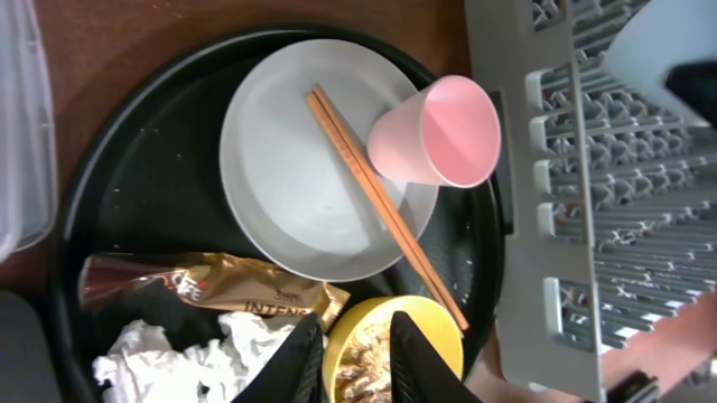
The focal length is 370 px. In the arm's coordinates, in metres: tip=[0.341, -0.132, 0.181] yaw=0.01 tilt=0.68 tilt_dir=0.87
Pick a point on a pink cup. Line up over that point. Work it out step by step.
Pink cup: at (446, 128)
Going straight down, the gripper lands at: (237, 258)
Gap right in the image ~ 0.144 m
Gap up in the image ~ 0.099 m
Image right, in the arm's axes = (cos(yaw), sin(yaw)) = (cos(0.01), sin(0.01)) = (1.000, 0.010)
Image up, in the arm's axes = (-sin(yaw), cos(yaw)) = (-0.010, 1.000)
Move = gap right * image right + gap up * image up = 0.144 * (1.000, 0.010) + 0.099 * (-0.010, 1.000) = (0.143, 0.100) m
Target = tip + move = (0.341, -0.132) + (0.143, 0.100) = (0.484, -0.032) m
Length of the move = sqrt(0.143**2 + 0.100**2) = 0.174 m
Already lined up (within 0.02 m)? 0.174 >= 0.02, so no
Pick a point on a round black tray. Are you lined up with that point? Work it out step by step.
Round black tray: at (146, 205)
Going straight down, the gripper lands at: (237, 258)
Gap right in the image ~ -0.058 m
Gap up in the image ~ 0.037 m
Image right, in the arm's axes = (cos(yaw), sin(yaw)) = (cos(0.01), sin(0.01)) = (1.000, 0.010)
Image up, in the arm's axes = (-sin(yaw), cos(yaw)) = (-0.010, 1.000)
Move = gap right * image right + gap up * image up = -0.058 * (1.000, 0.010) + 0.037 * (-0.010, 1.000) = (-0.058, 0.036) m
Target = tip + move = (0.341, -0.132) + (-0.058, 0.036) = (0.283, -0.096) m
Length of the move = sqrt((-0.058)**2 + 0.036**2) = 0.068 m
Lined up (within 0.02 m)? 0.068 >= 0.02, so no
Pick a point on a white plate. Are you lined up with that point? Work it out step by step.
White plate: at (305, 213)
Going straight down, the gripper lands at: (237, 258)
Gap right in the image ~ 0.051 m
Gap up in the image ~ 0.032 m
Image right, in the arm's axes = (cos(yaw), sin(yaw)) = (cos(0.01), sin(0.01)) = (1.000, 0.010)
Image up, in the arm's axes = (-sin(yaw), cos(yaw)) = (-0.010, 1.000)
Move = gap right * image right + gap up * image up = 0.051 * (1.000, 0.010) + 0.032 * (-0.010, 1.000) = (0.051, 0.033) m
Target = tip + move = (0.341, -0.132) + (0.051, 0.033) = (0.392, -0.099) m
Length of the move = sqrt(0.051**2 + 0.033**2) = 0.061 m
Lined up (within 0.02 m)? 0.061 >= 0.02, so no
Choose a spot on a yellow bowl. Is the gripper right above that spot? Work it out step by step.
Yellow bowl: at (427, 312)
Going straight down, the gripper lands at: (237, 258)
Gap right in the image ~ 0.148 m
Gap up in the image ~ -0.048 m
Image right, in the arm's axes = (cos(yaw), sin(yaw)) = (cos(0.01), sin(0.01)) = (1.000, 0.010)
Image up, in the arm's axes = (-sin(yaw), cos(yaw)) = (-0.010, 1.000)
Move = gap right * image right + gap up * image up = 0.148 * (1.000, 0.010) + (-0.048) * (-0.010, 1.000) = (0.148, -0.047) m
Target = tip + move = (0.341, -0.132) + (0.148, -0.047) = (0.489, -0.179) m
Length of the move = sqrt(0.148**2 + (-0.047)**2) = 0.155 m
Lined up (within 0.02 m)? 0.155 >= 0.02, so no
